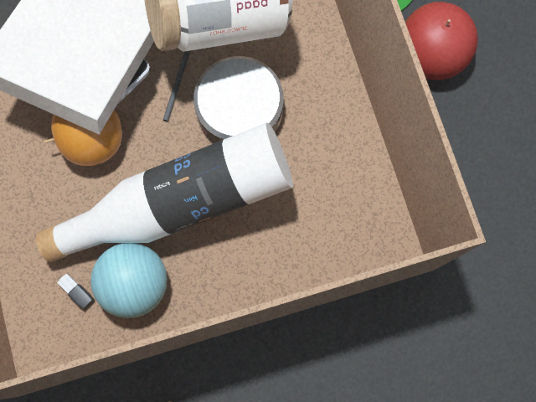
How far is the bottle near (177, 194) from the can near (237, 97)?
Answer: 12.7 centimeters
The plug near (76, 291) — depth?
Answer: 67.0 centimeters
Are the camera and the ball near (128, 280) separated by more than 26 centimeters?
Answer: yes
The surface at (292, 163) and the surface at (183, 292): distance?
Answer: 16.1 centimeters
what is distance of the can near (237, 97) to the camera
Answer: 68.6 centimeters
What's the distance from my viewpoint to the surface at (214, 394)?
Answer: 66.5 centimeters
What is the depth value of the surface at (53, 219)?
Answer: 69.6 centimeters
